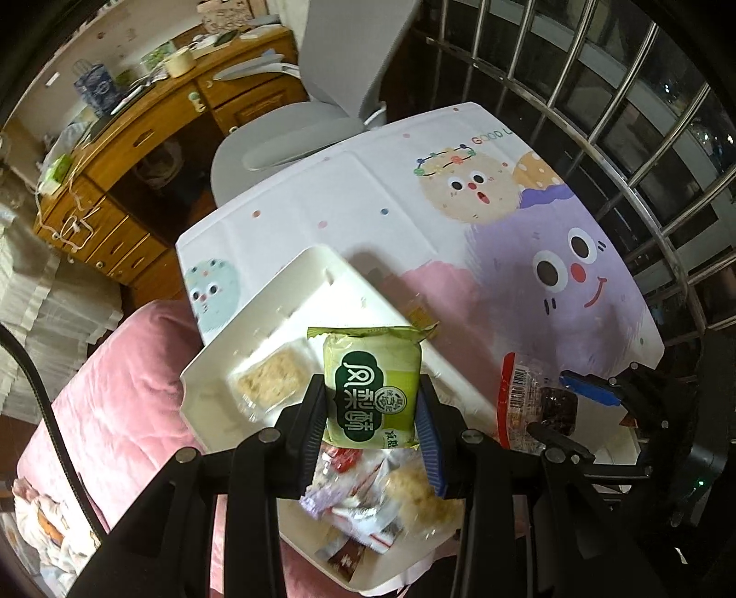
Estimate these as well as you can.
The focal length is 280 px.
what is distance of the green snack packet at [373, 364] to the camera
(Unit: m) No need to be exact. Just the number.
Answer:
0.11
i need the depth for the grey chair at [295, 134]
(Unit: m) No need to be exact. Just the number.
Answer:
0.42
Distance of the white bin at [295, 285] from the lens in m? No need to be exact. Just the number.
Answer:
0.31
